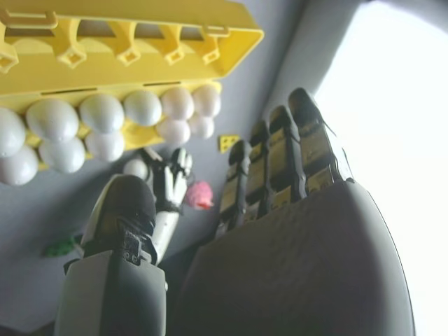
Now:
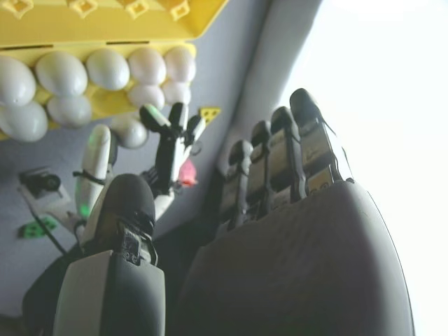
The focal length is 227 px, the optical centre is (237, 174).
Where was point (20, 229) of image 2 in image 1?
[44, 249]
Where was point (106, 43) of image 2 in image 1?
[142, 85]
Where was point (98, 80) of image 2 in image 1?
[133, 117]
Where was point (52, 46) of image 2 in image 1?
[96, 89]
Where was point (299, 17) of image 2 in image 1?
[318, 56]
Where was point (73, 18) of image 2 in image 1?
[118, 66]
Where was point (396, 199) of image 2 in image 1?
[416, 233]
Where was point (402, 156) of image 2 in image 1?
[422, 190]
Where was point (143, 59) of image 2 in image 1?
[174, 97]
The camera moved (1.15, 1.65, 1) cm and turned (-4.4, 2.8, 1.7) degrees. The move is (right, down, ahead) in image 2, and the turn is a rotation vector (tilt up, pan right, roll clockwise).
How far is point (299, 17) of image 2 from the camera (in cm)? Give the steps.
In image 1: (318, 56)
Lens distortion: small
With the camera's turn undone = (318, 56) rotated by (4.4, -2.8, -1.7) degrees = (305, 33)
Parallax in y = 33 - 17 = 16 px
Pixels from centre = 33 - 174 = -141 px
Depth = (focal length * move down - pixels from centre * move ahead) / parallax = (227 * 1.65 - (-141) * 1) / 16 = (374.55 - (-141)) / 16 = 515.55 / 16 = 32.2 cm
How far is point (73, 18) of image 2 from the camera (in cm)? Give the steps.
In image 1: (118, 66)
Lens distortion: small
With the camera's turn undone = (118, 66) rotated by (4.4, -2.8, -1.7) degrees = (94, 44)
Parallax in y = 44 - 18 = 26 px
Pixels from centre = 44 - 174 = -130 px
Depth = (focal length * move down - pixels from centre * move ahead) / parallax = (227 * 1.65 - (-130) * 1) / 26 = (374.55 - (-130)) / 26 = 504.55 / 26 = 19.4 cm
